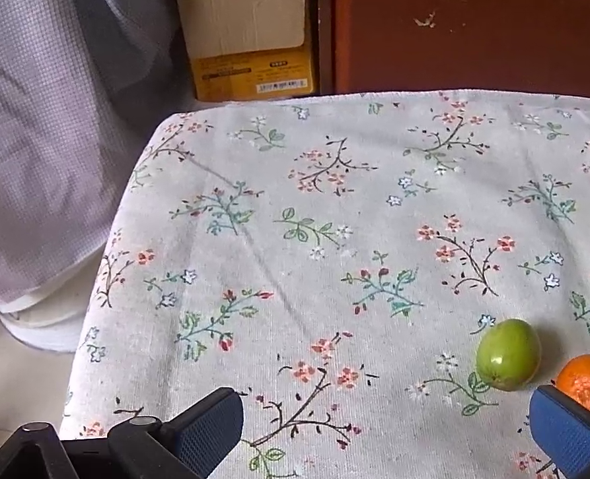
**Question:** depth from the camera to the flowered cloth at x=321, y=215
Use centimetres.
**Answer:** It's 29 cm away.

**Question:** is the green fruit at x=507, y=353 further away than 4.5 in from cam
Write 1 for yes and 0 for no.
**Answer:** 1

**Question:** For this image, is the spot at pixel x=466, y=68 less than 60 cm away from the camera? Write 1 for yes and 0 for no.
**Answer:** 1

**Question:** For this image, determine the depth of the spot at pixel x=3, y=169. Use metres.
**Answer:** That's 0.44 m.

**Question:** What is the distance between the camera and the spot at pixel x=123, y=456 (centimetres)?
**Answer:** It's about 8 cm away.

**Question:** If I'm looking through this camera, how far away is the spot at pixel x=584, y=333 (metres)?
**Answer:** Roughly 0.22 m.

